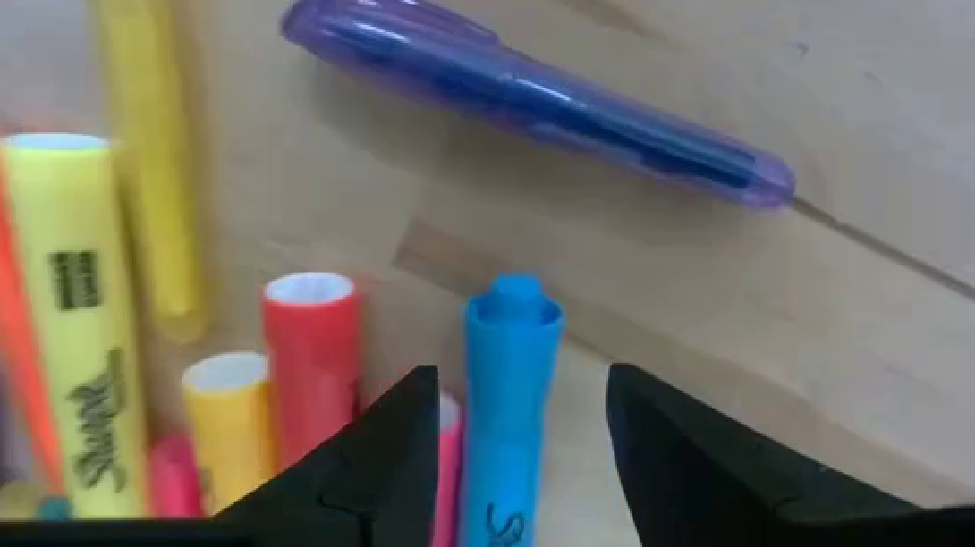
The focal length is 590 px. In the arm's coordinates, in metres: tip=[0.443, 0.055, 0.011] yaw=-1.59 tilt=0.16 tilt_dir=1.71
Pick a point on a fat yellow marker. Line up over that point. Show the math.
Fat yellow marker: pixel (63, 310)
Where the gripper would land: (536, 395)
Gap right in the picture: about -0.092 m
Gap up in the picture: about 0.013 m
Picture right, in the arm's axes = (cos(yaw), sin(yaw)) = (cos(-1.59), sin(-1.59)) = (-0.019, -1.000)
Picture up, in the arm's axes = (-sin(yaw), cos(yaw)) = (1.000, -0.019)
Move = gap right * picture right + gap up * picture up = -0.092 * (-0.019, -1.000) + 0.013 * (1.000, -0.019) = (0.015, 0.092) m
Goal = tip + move = (0.443, 0.055) + (0.015, 0.092) = (0.458, 0.147) m
Distance to move = sqrt(0.015^2 + 0.092^2) = 0.093 m
Lined up to begin with (within 0.02 m)? 0.093 >= 0.02, so no
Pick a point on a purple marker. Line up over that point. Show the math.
Purple marker: pixel (530, 97)
Where the gripper would land: (536, 395)
Gap right in the picture: about -0.003 m
Gap up in the picture: about 0.053 m
Picture right, in the arm's axes = (cos(yaw), sin(yaw)) = (cos(-1.59), sin(-1.59)) = (-0.019, -1.000)
Picture up, in the arm's axes = (-sin(yaw), cos(yaw)) = (1.000, -0.019)
Move = gap right * picture right + gap up * picture up = -0.003 * (-0.019, -1.000) + 0.053 * (1.000, -0.019) = (0.053, 0.002) m
Goal = tip + move = (0.443, 0.055) + (0.053, 0.002) = (0.496, 0.057) m
Distance to move = sqrt(0.053^2 + 0.002^2) = 0.053 m
Lined up to begin with (within 0.02 m)? 0.053 >= 0.02, so no
